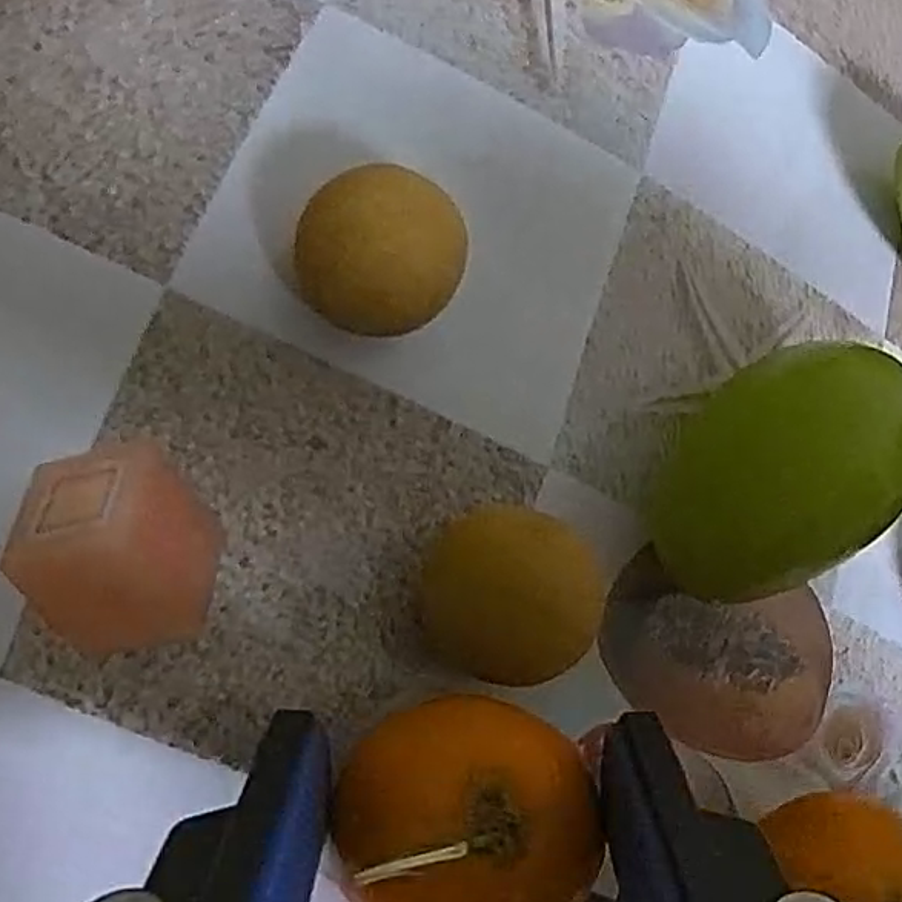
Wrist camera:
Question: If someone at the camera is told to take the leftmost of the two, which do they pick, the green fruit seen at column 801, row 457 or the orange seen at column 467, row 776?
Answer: the orange

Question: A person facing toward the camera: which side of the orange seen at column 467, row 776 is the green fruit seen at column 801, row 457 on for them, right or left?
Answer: left

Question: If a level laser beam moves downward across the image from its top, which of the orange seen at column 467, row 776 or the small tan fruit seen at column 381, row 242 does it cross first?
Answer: the small tan fruit

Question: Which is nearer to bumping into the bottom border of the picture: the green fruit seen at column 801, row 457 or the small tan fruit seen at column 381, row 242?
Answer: the green fruit

